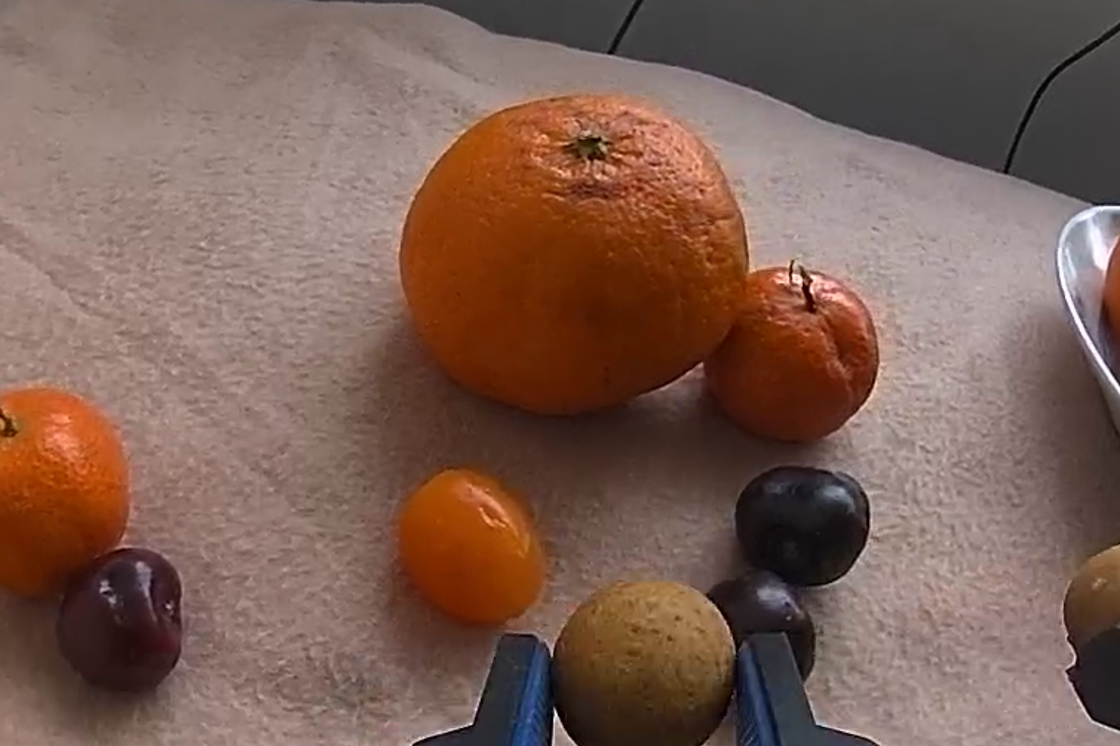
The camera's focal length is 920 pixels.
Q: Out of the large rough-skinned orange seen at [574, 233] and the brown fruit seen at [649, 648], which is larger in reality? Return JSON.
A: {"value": "large rough-skinned orange"}
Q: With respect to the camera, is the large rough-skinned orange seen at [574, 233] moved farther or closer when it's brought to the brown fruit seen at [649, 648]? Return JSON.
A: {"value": "closer"}
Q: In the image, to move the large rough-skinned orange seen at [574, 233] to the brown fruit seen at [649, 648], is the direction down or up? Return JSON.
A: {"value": "down"}
